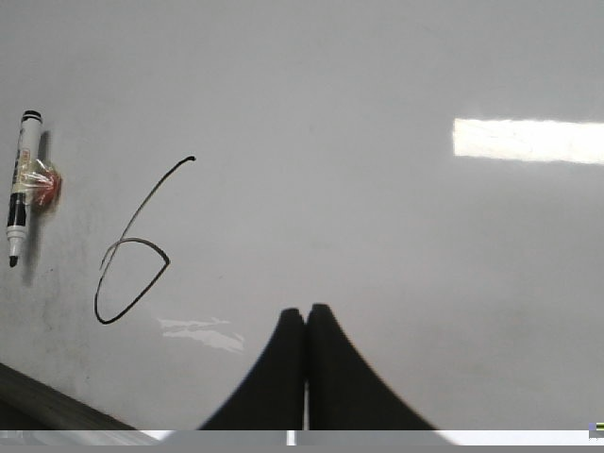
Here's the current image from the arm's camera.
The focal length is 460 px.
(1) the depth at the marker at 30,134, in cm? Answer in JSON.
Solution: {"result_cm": 38.9}
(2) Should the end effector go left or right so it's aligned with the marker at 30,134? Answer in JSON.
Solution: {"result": "left"}
